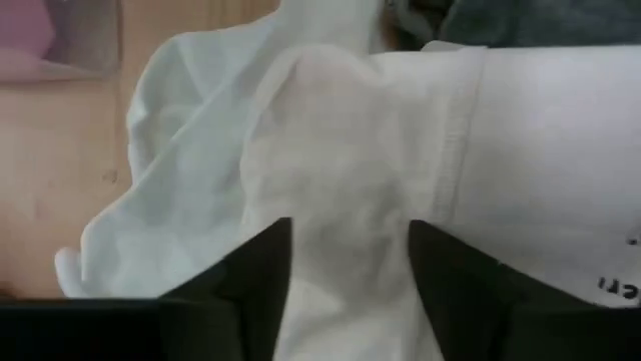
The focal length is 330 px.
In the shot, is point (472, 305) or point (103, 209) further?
point (103, 209)

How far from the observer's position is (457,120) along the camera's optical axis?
0.10 meters

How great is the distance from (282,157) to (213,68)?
0.173 ft

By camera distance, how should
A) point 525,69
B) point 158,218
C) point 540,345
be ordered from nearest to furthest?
point 540,345, point 525,69, point 158,218

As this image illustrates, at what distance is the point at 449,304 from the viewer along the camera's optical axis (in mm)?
76

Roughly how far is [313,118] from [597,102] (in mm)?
88

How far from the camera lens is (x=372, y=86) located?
113 millimetres

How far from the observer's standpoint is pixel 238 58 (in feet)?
0.44

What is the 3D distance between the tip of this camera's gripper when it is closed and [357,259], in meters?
0.01

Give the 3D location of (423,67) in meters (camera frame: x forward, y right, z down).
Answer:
(0.108, 0.033, -0.038)

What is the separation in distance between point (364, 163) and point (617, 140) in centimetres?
7.6

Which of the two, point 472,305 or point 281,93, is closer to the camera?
point 472,305

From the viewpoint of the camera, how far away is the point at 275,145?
0.400 ft

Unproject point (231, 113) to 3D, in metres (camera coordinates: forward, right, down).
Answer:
(0.133, -0.037, -0.028)

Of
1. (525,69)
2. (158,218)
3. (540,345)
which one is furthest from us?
(158,218)

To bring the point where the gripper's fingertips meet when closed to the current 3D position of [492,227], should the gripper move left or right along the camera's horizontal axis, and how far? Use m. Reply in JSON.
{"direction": "right", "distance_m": 0.047}

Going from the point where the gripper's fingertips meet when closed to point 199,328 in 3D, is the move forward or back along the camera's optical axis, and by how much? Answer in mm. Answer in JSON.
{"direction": "back", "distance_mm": 65}

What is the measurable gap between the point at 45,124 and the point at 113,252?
76 mm

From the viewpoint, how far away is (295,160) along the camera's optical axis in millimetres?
120

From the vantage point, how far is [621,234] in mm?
101

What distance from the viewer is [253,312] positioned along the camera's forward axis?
0.07 meters

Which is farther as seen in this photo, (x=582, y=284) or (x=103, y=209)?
(x=103, y=209)

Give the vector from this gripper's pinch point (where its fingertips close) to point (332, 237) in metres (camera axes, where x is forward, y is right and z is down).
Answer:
(0.008, -0.007, 0.001)

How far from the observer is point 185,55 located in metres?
0.14

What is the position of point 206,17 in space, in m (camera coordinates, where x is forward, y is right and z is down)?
(0.151, -0.055, -0.078)

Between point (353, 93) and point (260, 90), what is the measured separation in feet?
0.12

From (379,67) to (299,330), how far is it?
0.10 meters
